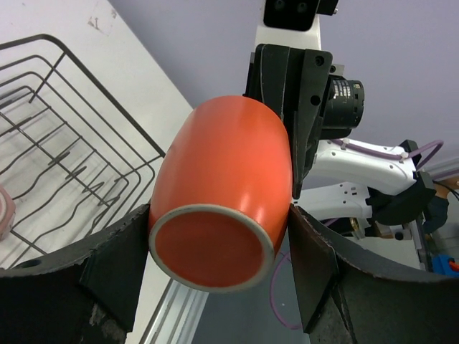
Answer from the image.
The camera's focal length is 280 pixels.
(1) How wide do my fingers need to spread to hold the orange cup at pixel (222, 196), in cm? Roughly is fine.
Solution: about 7 cm
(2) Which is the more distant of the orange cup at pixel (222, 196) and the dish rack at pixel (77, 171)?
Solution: the dish rack
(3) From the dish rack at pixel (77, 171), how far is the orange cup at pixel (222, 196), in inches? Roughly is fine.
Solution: about 16 in
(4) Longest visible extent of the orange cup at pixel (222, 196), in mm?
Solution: about 113 mm
